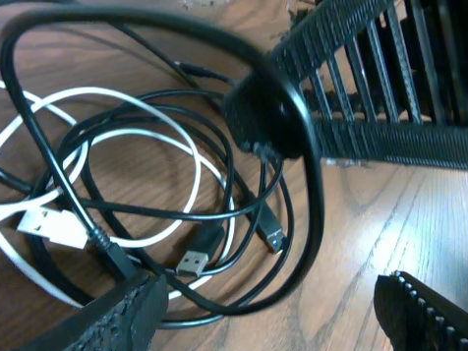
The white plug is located ten centimetres from the end effector's fingertips.
